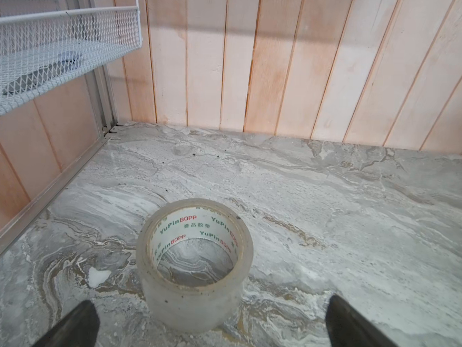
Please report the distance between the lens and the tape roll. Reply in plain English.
It's about 15.9 cm away.
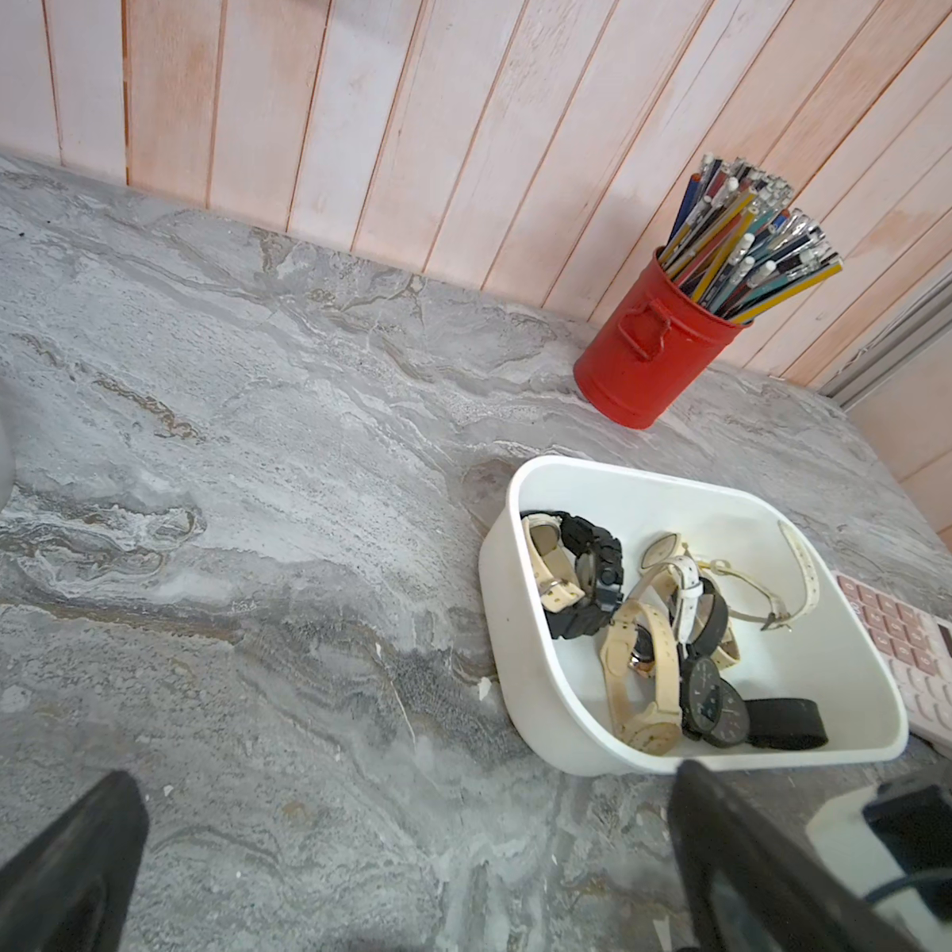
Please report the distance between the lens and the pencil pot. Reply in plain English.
It's about 41.8 cm away.
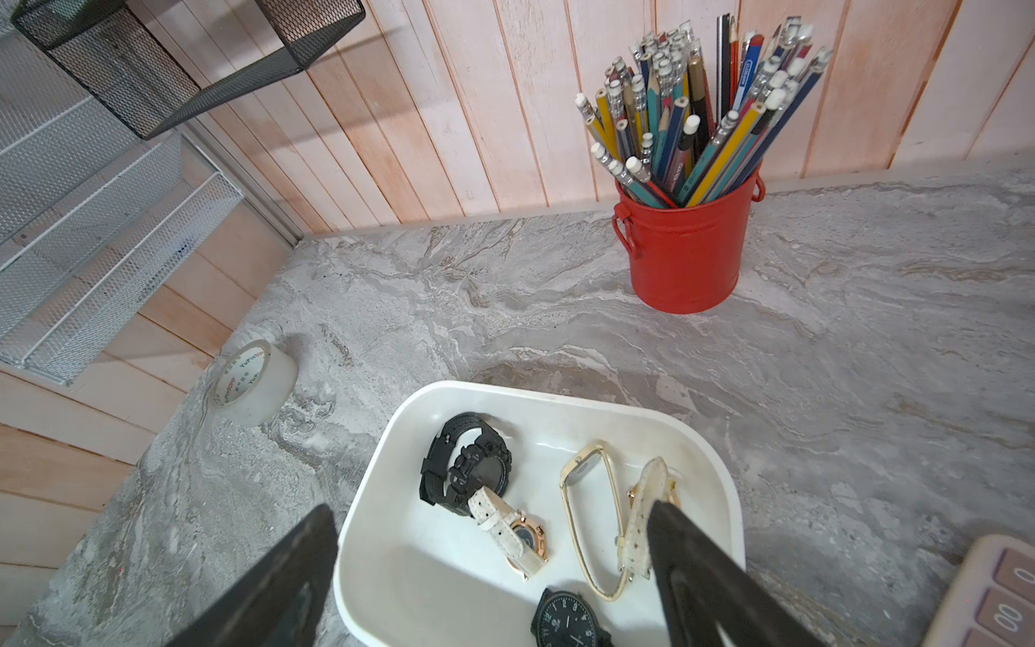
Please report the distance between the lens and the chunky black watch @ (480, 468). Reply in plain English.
It's about 27.6 cm away.
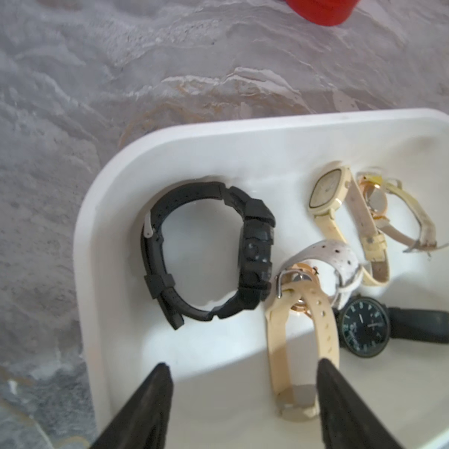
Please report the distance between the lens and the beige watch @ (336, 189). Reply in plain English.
It's about 16.6 cm away.
